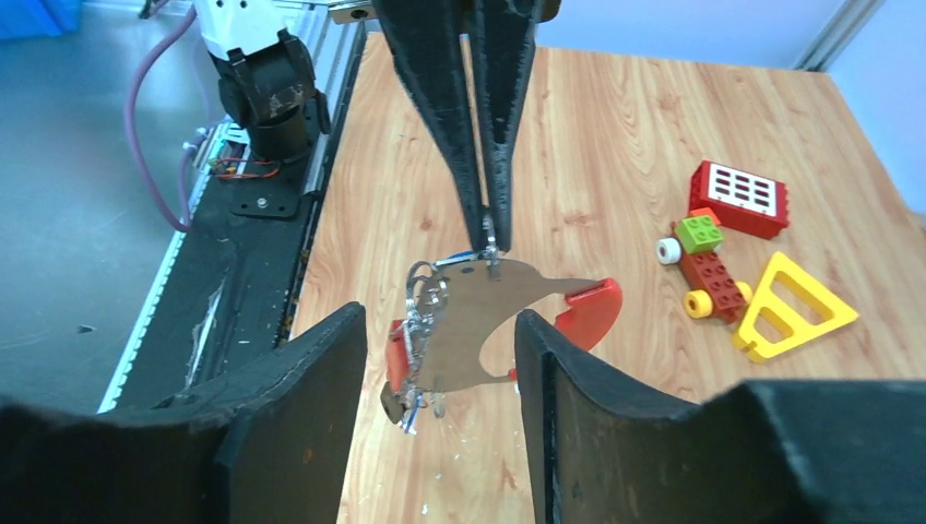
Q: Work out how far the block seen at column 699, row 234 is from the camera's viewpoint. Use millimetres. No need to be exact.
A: ~469 mm
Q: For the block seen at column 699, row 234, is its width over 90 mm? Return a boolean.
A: false
